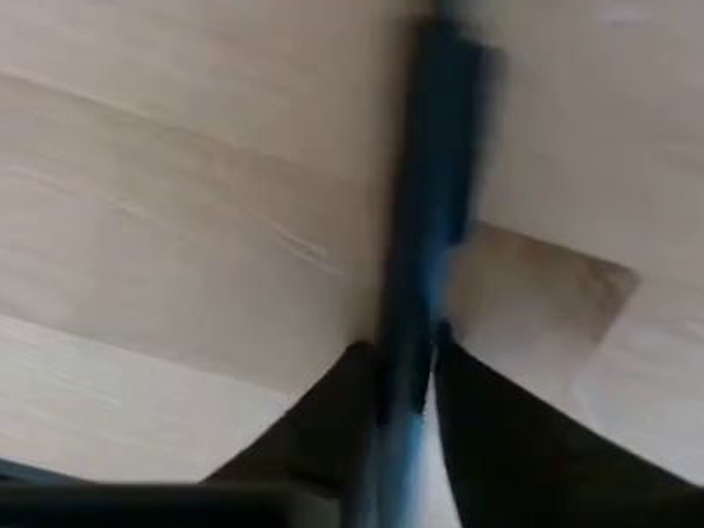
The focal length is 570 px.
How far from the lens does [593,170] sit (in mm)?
78

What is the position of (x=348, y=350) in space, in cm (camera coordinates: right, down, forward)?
(-0.1, 1.6, 10.2)

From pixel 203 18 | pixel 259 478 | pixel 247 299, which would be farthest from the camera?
pixel 247 299

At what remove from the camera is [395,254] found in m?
0.092

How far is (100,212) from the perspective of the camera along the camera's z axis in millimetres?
96

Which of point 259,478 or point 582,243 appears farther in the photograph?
point 582,243

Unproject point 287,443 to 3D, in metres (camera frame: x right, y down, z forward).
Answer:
(-0.008, 0.021, 0.066)

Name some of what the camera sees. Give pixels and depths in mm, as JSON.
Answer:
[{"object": "dark pen", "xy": [432, 180], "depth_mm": 81}]

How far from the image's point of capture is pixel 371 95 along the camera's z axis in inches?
3.17

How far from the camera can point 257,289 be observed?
0.100 m

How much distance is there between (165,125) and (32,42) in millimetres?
22

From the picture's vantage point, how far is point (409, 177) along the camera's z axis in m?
0.083

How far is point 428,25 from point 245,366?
0.238ft

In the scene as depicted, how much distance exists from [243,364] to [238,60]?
0.194ft

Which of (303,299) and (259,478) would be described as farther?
(303,299)

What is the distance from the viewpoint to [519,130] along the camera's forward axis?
0.076 m

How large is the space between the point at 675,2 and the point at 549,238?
0.033 metres

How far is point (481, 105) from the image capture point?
0.075 m
